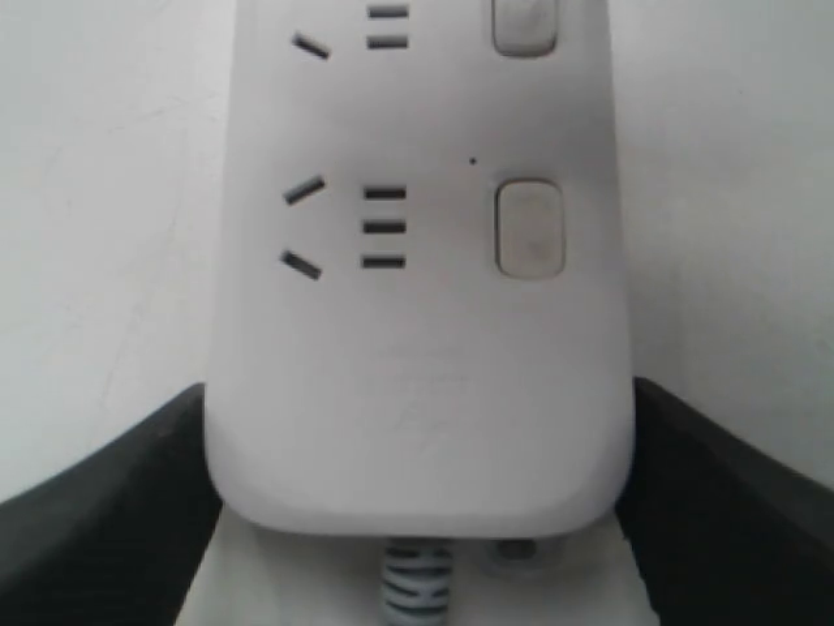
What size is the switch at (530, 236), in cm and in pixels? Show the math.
Actual size: about 1.7 cm
Opposite edges: (530, 180), (530, 278)
Size in pixels = 278 - 180 = 98 px
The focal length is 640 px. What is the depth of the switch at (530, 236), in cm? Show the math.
Distance = focal length * actual size / size in pixels = 640 * 1.7 / 98 = 11.1 cm
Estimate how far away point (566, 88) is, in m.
0.12
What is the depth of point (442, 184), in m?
0.11
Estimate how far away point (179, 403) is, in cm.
10.8
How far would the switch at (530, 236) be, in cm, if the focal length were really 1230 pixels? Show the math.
Distance = focal length * actual size / size in pixels = 1230 * 1.7 / 98 = 21.3 cm
